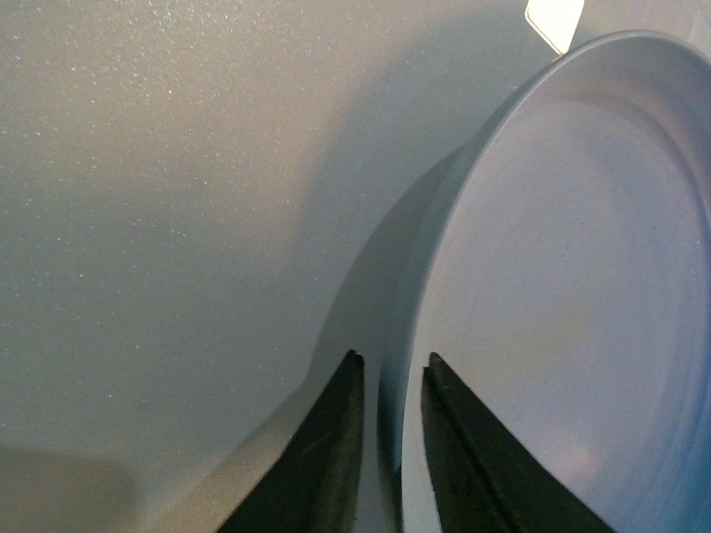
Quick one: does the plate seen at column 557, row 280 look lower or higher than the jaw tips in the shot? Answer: higher
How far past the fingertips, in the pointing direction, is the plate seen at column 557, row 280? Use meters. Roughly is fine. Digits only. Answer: 0.05
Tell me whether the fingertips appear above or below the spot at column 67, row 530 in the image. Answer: above
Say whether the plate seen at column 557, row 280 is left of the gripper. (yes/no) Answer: no
